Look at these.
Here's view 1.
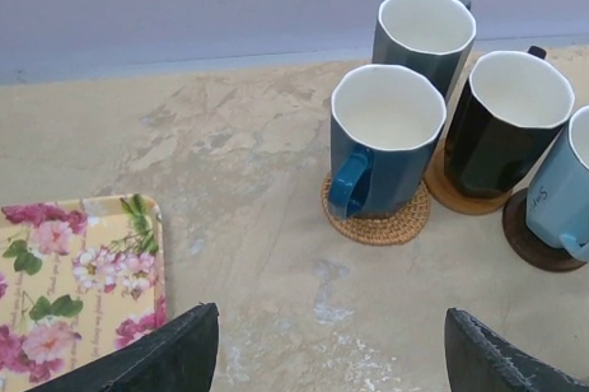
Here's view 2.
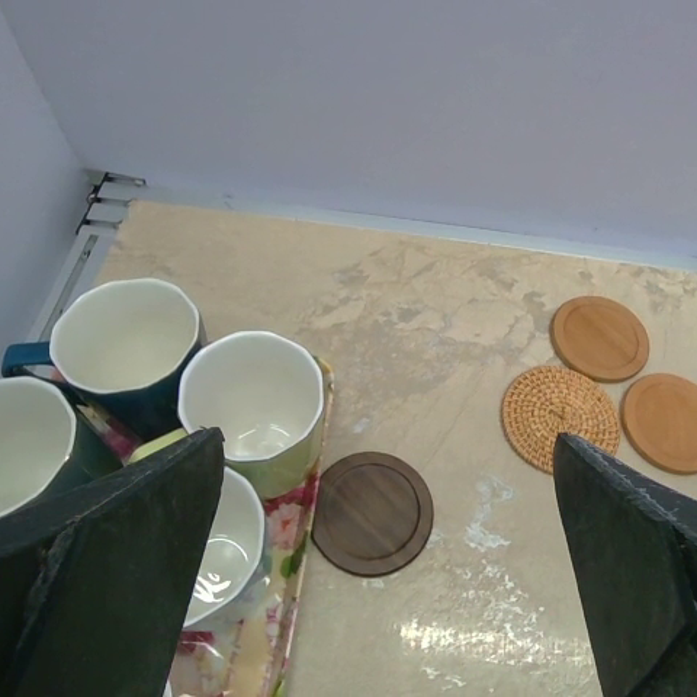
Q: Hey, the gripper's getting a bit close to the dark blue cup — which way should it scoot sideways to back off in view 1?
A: left
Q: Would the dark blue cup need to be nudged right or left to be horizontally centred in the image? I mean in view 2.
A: right
